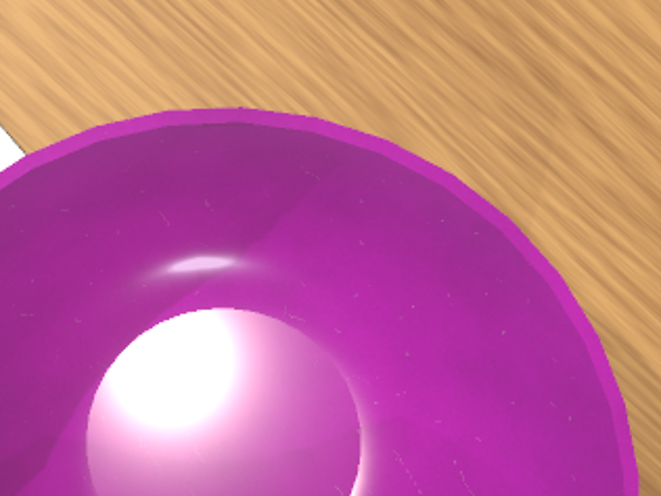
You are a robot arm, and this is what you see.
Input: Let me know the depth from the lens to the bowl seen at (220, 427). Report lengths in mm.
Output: About 236 mm from the camera.
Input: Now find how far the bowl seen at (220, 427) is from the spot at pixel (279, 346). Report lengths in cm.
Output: 2.6 cm
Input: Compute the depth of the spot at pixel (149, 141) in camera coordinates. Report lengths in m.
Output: Roughly 0.183 m from the viewpoint.
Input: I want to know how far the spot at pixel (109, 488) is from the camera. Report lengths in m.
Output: Depth: 0.235 m.
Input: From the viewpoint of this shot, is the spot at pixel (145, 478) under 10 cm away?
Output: nope
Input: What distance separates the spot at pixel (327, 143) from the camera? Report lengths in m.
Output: Close to 0.185 m.
